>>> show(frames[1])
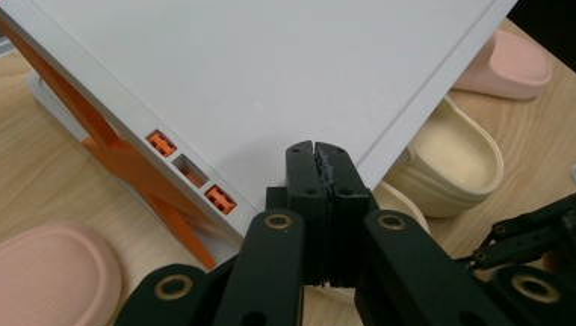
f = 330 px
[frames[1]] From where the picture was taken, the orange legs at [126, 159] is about 15.0 centimetres away.
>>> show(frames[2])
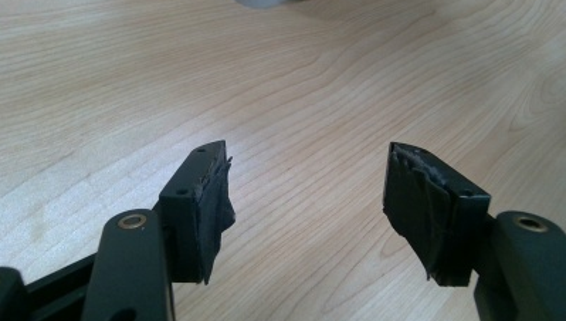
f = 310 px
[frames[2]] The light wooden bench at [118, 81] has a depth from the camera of 16.0 centimetres.
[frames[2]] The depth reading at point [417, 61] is 25.8 centimetres.
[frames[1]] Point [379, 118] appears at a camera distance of 13.2 centimetres.
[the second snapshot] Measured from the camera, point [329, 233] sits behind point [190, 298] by 3.7 centimetres.
